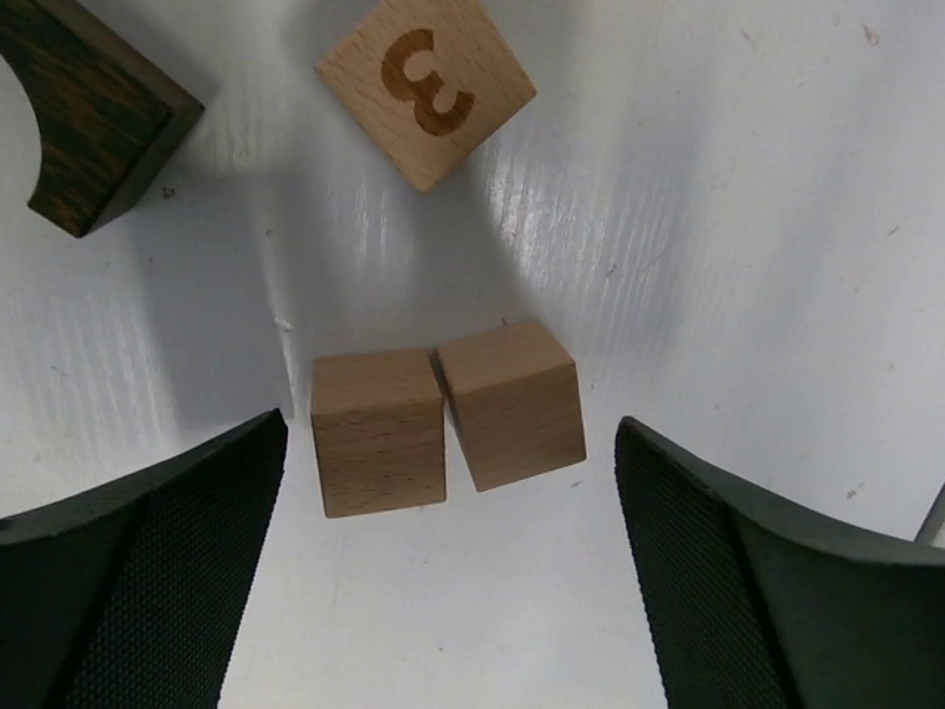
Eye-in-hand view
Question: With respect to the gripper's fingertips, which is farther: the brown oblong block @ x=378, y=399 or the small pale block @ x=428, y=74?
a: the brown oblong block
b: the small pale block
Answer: b

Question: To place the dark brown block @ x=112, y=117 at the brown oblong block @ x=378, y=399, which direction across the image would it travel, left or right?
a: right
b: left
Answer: a

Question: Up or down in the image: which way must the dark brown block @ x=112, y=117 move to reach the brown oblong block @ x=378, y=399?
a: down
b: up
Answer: a

